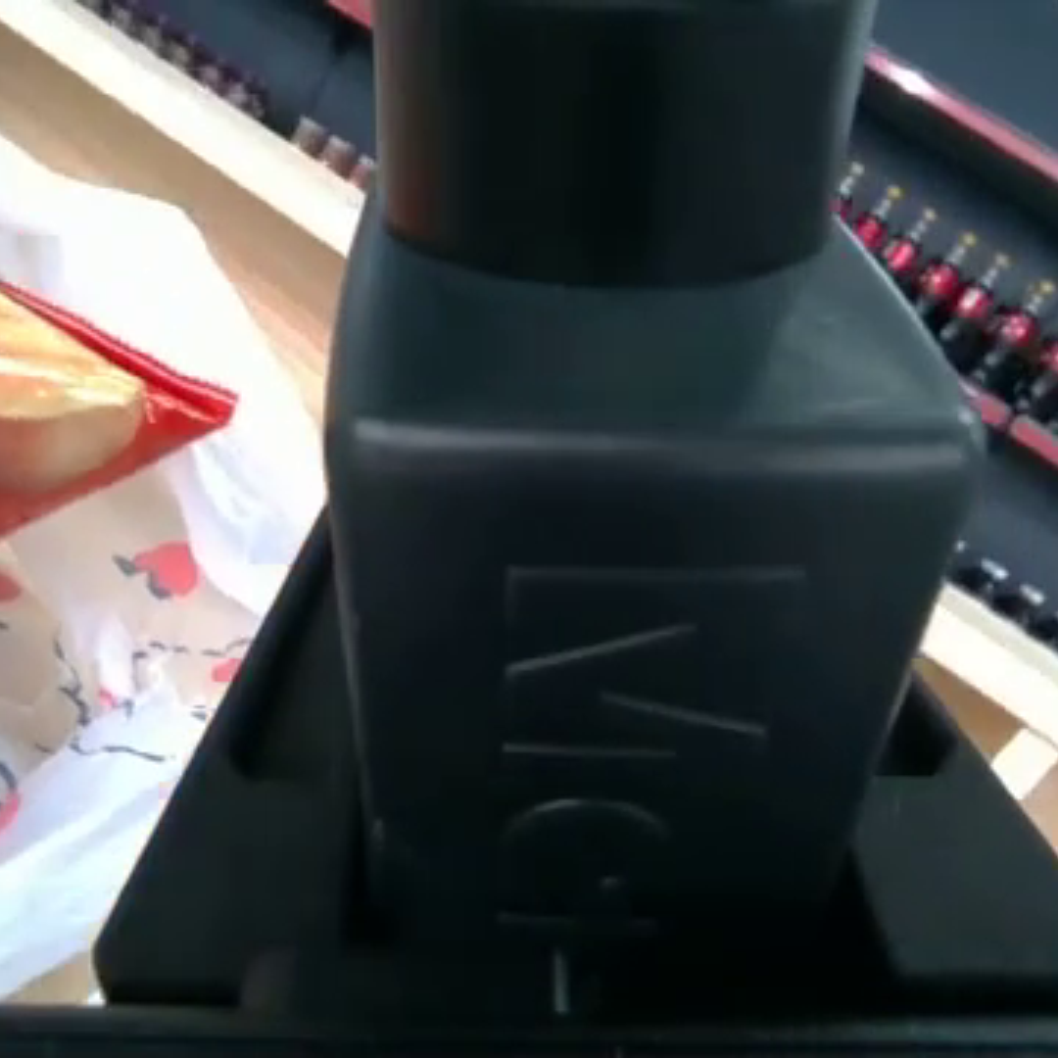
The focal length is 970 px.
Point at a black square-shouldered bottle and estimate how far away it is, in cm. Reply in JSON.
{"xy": [653, 451], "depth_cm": 4.9}
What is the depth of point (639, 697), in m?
0.059
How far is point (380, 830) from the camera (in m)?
0.068
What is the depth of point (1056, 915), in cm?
6.9
